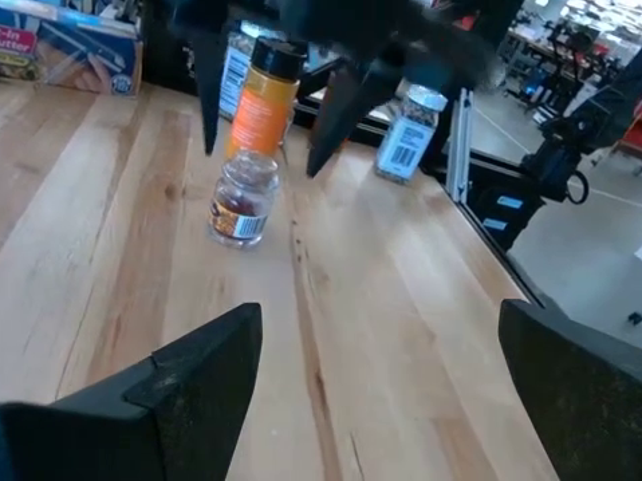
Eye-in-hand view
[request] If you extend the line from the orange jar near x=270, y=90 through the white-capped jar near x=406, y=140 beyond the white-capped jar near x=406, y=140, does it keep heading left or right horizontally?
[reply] Right.
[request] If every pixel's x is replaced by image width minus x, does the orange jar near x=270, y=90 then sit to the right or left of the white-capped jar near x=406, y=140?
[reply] Right.
